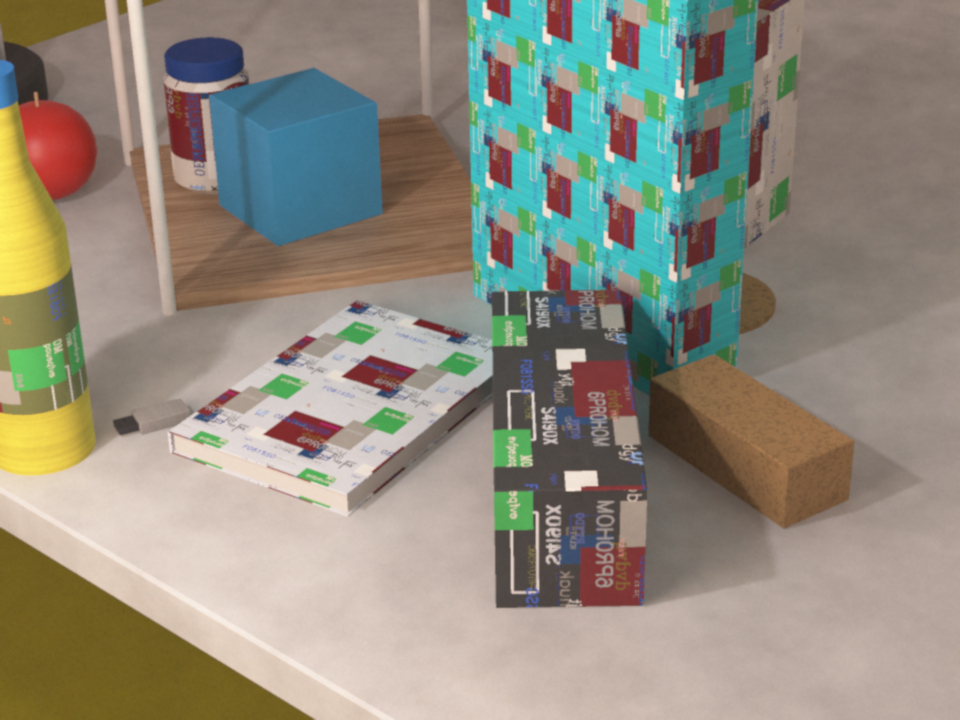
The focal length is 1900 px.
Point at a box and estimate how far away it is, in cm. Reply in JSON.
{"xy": [296, 155], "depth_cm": 126.8}
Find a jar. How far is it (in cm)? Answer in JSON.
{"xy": [191, 104], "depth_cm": 132.5}
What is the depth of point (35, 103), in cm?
136.2
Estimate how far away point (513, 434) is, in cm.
96.5
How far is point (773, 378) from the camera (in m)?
1.15
